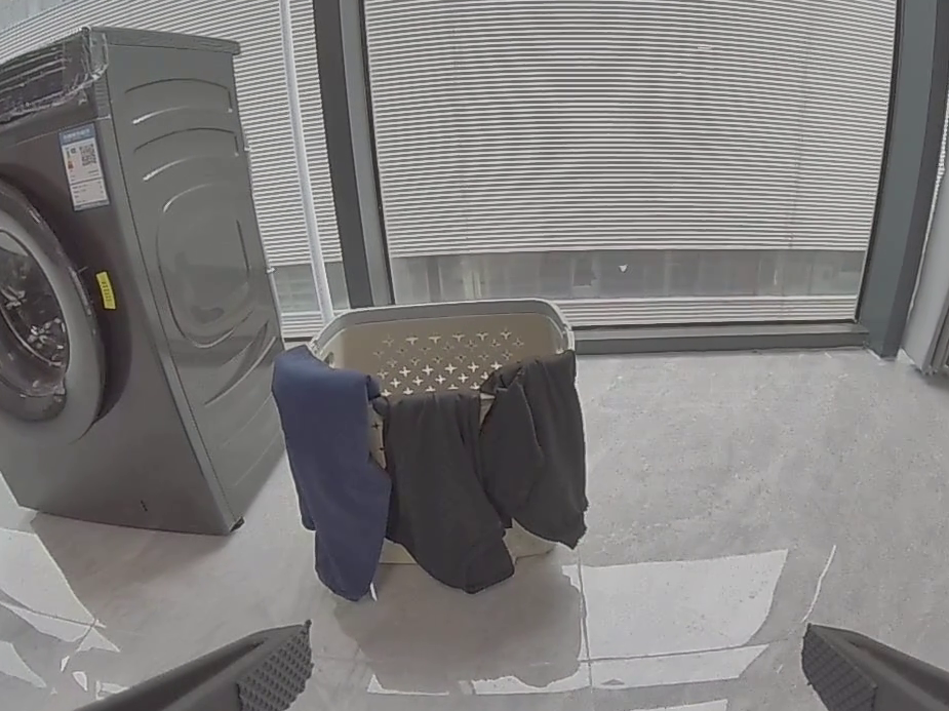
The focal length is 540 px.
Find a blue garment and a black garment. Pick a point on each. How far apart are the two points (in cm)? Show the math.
Blue garment: at (326, 405), depth: about 62.1 cm
Black garment: at (531, 438), depth: about 63.6 cm
Offset in the image plane: about 25.1 cm
Depth offset = 63.6 - 62.1 = 1.5 cm
Distance = sqrt(offset in the image plane^2 + depth offset^2) = sqrt(25.1^2 + 1.5^2) = 25.1 cm
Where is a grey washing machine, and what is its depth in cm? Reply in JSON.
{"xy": [73, 192], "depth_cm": 55.6}
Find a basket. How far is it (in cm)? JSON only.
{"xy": [408, 345], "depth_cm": 88.6}
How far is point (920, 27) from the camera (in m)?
1.056
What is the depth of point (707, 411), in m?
1.198
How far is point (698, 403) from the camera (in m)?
1.234
